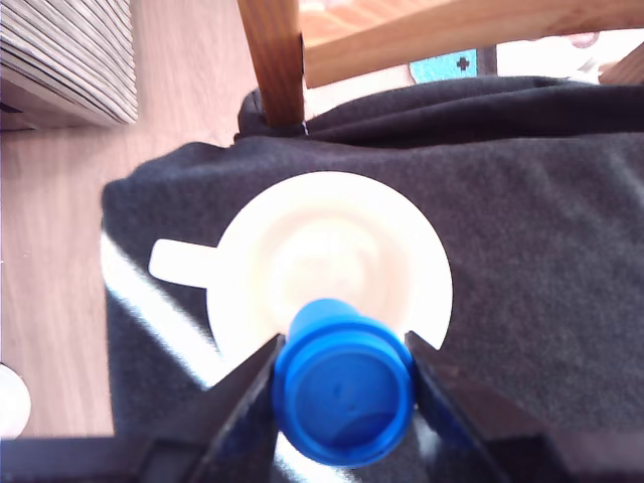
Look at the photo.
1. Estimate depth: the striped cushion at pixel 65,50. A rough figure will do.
It's 23 in away.
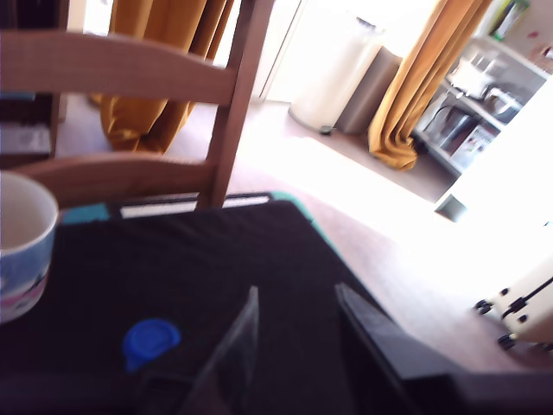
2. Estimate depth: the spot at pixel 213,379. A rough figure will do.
It's 3 in away.
